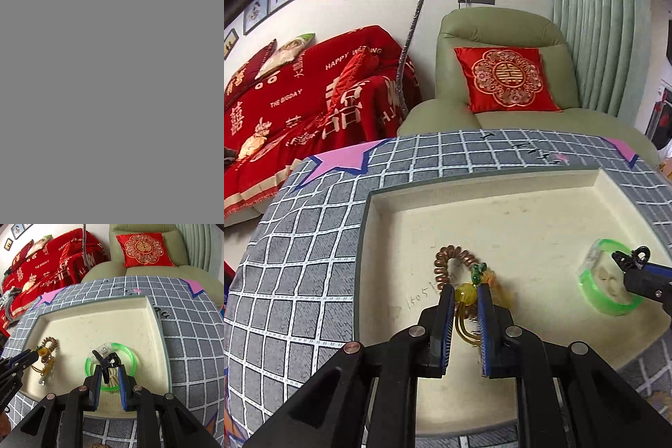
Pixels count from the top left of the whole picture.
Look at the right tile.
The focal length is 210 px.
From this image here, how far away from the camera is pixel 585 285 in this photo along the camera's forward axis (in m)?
0.142

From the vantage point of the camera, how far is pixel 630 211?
6.97 inches

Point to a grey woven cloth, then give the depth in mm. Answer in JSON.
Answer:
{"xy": [293, 276], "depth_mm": 178}

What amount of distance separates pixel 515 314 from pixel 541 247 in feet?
0.230

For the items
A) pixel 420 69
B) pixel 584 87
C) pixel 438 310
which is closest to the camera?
pixel 438 310

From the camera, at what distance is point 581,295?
0.143 meters

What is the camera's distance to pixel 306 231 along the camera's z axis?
0.718ft

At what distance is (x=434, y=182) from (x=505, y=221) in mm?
80

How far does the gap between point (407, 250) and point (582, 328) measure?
6.43 inches

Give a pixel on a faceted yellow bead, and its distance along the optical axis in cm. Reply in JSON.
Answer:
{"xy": [465, 293], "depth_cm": 12.0}

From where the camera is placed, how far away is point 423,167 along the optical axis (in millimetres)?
278

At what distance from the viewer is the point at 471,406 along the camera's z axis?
0.325 ft

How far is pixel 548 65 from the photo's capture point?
74.8 cm

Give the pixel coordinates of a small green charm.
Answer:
(479,269)

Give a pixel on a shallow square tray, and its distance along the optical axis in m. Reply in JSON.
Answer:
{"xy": [482, 183], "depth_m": 0.215}

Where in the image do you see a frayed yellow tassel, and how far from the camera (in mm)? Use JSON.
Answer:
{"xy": [505, 293], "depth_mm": 150}

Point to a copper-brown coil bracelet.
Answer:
(445, 264)

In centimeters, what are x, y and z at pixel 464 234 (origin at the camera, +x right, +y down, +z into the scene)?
(1.5, 1.0, 19.6)

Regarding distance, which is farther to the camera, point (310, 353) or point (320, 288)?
point (320, 288)

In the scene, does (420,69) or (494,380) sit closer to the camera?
(494,380)

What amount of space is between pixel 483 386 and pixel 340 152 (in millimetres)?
420

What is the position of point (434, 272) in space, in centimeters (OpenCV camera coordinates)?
(-1.1, 4.0, 17.0)

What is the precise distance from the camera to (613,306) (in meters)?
0.118
